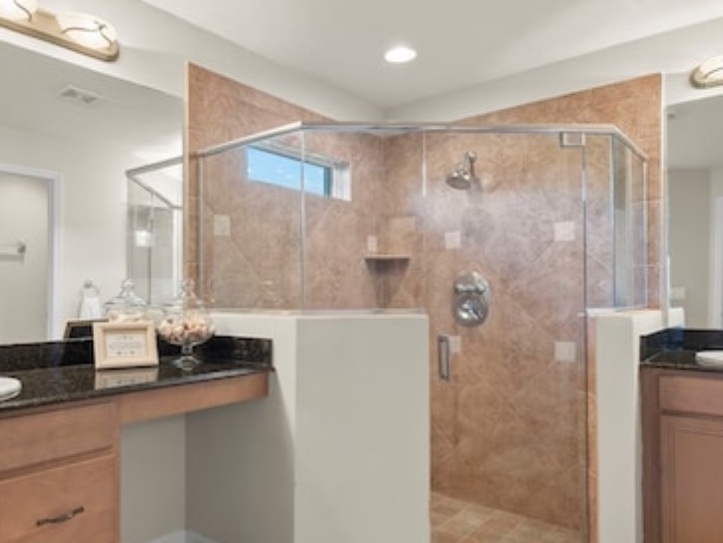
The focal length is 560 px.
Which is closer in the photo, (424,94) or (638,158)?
(638,158)

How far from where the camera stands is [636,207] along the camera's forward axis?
9.29 ft

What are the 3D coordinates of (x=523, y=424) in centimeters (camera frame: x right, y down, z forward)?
(79, 77, 286)

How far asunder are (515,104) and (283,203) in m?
1.58

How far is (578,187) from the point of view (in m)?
2.78

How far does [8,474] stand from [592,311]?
2173 millimetres

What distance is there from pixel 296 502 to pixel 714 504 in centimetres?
158

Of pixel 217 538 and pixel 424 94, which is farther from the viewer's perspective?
pixel 424 94

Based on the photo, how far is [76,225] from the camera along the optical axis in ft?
6.71

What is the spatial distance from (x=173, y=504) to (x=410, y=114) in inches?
107

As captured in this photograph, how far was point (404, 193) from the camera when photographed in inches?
116

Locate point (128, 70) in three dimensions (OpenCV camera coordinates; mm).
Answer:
(-984, -834, 2281)

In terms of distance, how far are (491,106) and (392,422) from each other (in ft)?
6.89

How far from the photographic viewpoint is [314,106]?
3.32 metres

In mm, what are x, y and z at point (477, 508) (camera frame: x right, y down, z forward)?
(595, 1255, 2977)

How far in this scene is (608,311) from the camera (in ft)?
7.95

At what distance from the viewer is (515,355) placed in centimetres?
292

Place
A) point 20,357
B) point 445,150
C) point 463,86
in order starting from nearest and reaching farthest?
point 20,357 < point 445,150 < point 463,86

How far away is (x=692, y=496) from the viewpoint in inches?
90.3

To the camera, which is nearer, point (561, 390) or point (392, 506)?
point (392, 506)

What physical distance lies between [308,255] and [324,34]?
3.61 feet

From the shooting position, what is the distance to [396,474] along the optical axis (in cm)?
210

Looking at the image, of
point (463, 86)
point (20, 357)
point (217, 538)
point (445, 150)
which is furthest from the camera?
point (463, 86)
